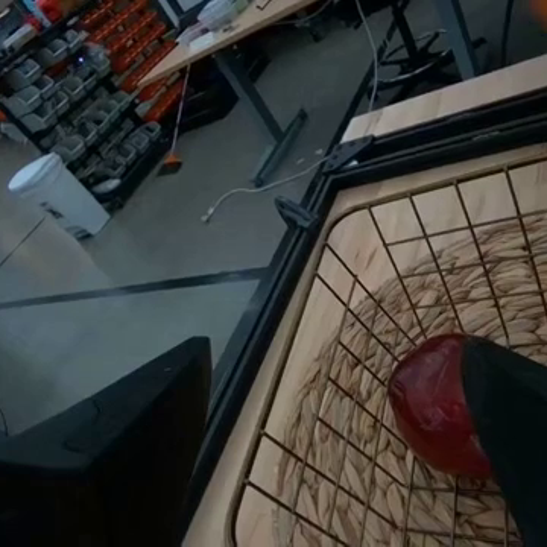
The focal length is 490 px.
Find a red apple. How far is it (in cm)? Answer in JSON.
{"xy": [427, 400], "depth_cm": 26.4}
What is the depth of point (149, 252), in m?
2.985
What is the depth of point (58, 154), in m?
3.500
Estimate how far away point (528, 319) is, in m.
0.350
